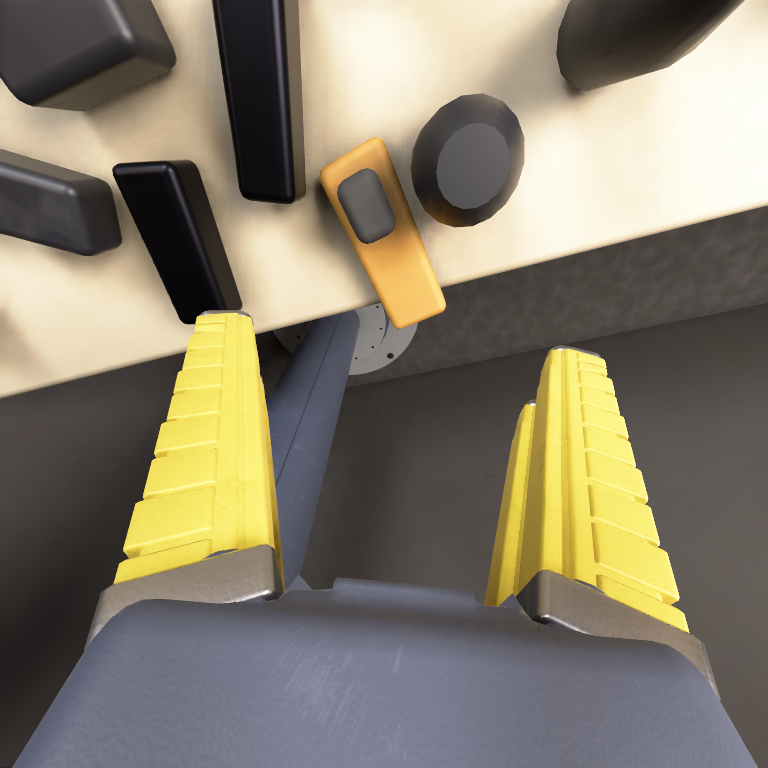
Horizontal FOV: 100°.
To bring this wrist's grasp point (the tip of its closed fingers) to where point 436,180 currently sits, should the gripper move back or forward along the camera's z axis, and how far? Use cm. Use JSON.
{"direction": "forward", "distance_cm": 6.0}

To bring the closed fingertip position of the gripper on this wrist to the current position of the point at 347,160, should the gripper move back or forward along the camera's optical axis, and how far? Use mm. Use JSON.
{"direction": "forward", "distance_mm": 108}

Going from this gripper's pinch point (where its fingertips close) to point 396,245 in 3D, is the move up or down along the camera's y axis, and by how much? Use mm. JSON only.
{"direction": "up", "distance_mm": 119}

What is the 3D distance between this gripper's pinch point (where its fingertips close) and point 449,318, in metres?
1.052

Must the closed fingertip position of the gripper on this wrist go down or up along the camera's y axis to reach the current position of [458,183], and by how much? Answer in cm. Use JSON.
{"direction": "up", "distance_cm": 12.2}

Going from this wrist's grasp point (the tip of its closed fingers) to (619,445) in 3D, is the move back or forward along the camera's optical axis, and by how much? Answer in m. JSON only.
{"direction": "back", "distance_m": 0.060}

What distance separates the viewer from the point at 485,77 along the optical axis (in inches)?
9.47

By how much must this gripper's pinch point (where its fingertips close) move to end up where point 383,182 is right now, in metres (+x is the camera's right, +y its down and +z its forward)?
(-0.006, -0.158, 0.115)

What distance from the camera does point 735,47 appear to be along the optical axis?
22.6 cm

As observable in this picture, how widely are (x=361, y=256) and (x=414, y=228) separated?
5.4 centimetres

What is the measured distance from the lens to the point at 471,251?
1.030ft

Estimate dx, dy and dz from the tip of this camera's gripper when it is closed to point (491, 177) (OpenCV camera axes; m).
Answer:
(0.062, -0.125, 0.057)

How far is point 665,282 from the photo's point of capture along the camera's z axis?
103.8 cm

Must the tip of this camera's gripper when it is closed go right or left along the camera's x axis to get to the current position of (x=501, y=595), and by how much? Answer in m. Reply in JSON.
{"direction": "right", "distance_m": 0.025}

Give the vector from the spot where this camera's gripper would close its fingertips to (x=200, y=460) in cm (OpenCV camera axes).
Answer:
(-4.6, 2.3, -7.7)

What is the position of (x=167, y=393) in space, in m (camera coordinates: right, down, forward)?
(-0.738, 0.032, 1.090)

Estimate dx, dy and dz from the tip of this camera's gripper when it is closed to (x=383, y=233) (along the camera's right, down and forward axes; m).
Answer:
(-0.006, -0.116, 0.114)

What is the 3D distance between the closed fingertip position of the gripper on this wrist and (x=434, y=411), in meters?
0.961

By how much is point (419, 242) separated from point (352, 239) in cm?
6.1

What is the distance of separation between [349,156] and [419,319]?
0.152 m
